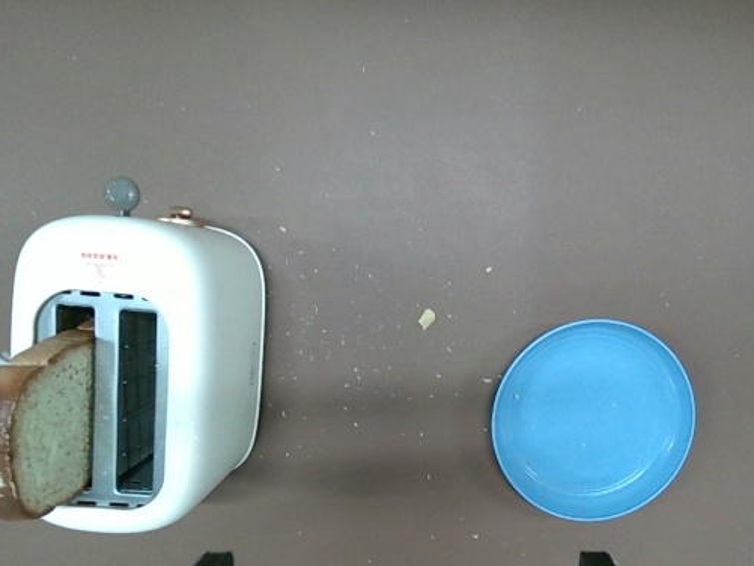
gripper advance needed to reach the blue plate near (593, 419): 409 mm.
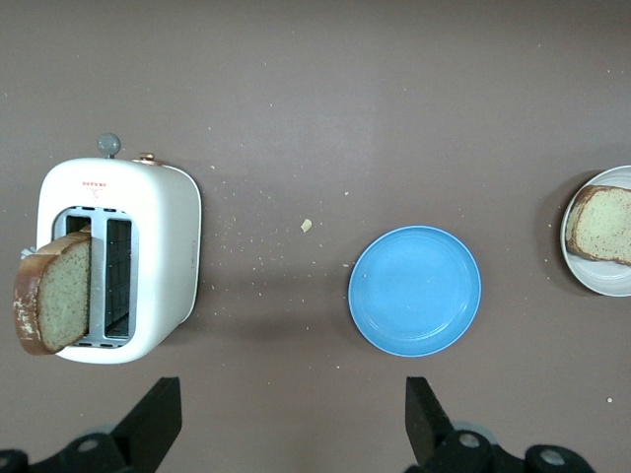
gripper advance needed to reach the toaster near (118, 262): 274 mm.
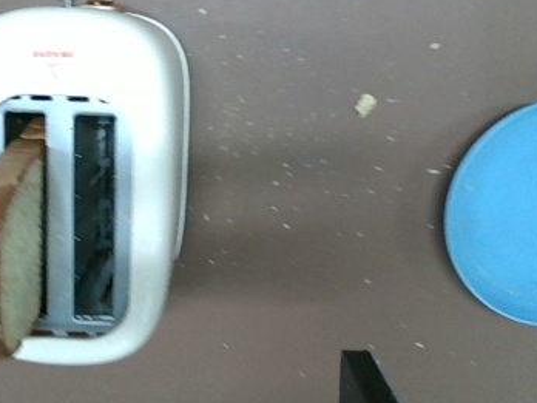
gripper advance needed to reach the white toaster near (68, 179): 199 mm.
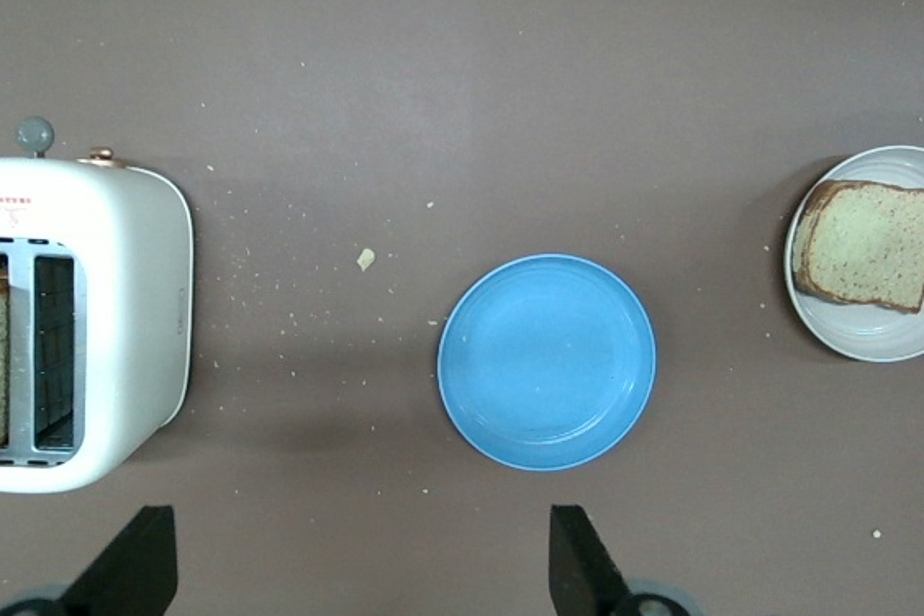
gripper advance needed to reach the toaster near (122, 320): 252 mm.
